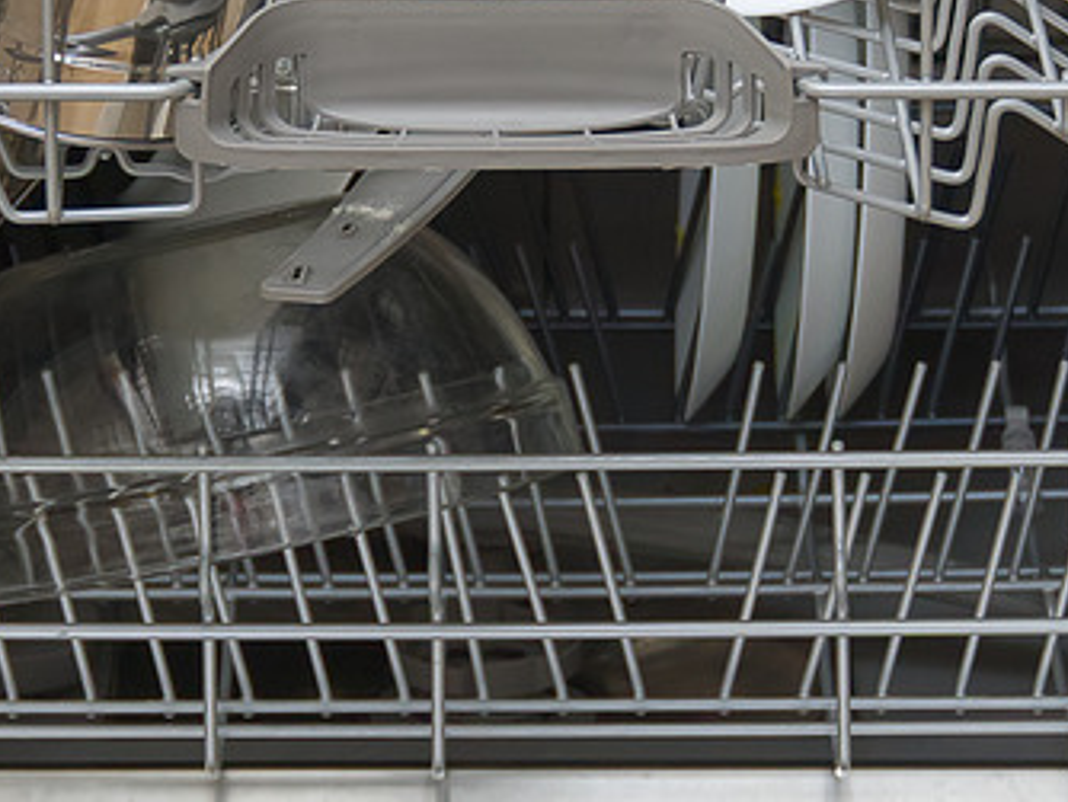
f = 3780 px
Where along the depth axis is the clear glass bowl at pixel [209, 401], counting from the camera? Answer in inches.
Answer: Around 52.0 in
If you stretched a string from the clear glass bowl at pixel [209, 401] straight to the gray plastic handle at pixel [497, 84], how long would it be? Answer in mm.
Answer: Around 261 mm
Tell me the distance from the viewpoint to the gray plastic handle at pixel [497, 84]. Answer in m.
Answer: Around 1.106 m
